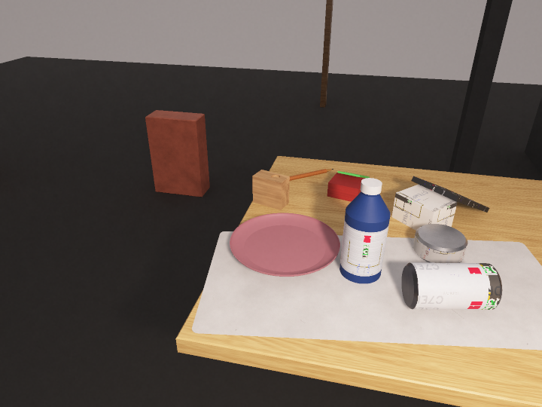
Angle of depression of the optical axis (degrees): 29 deg
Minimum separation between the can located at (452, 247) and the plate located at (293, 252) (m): 0.129 m
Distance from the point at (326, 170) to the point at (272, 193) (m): 0.214 m
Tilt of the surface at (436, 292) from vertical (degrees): 25 deg
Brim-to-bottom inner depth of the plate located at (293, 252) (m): 0.013 m
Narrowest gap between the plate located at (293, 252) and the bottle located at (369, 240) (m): 0.009 m
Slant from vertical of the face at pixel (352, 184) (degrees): 88 deg
